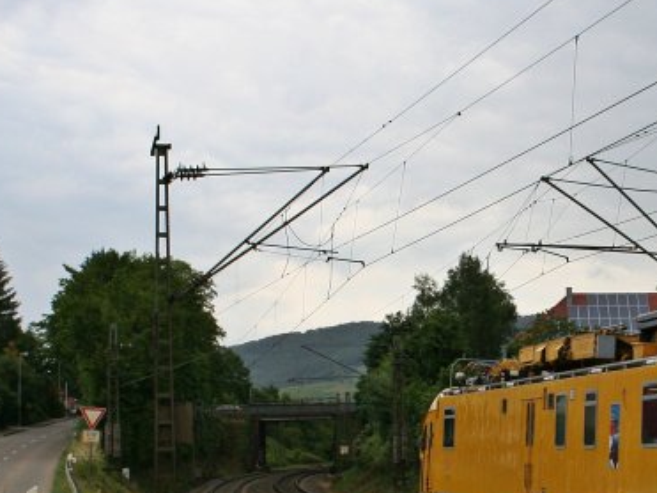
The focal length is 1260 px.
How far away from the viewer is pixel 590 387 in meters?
17.6

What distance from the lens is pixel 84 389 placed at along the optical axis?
226 feet

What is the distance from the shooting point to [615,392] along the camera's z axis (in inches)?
655

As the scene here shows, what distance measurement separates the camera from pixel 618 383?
651 inches

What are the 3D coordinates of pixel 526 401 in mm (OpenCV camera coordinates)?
(3224, 2518, 20250)

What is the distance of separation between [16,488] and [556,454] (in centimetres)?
2335

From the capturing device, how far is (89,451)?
47064 mm

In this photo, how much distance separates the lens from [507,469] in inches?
835

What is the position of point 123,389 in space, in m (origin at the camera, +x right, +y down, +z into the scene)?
(-9.49, 6.76, 60.56)

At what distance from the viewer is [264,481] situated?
2556 inches

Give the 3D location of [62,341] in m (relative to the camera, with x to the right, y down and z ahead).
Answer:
(-16.23, 6.03, 81.07)

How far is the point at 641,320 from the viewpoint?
56.9 ft

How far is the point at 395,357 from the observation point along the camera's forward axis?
148 feet
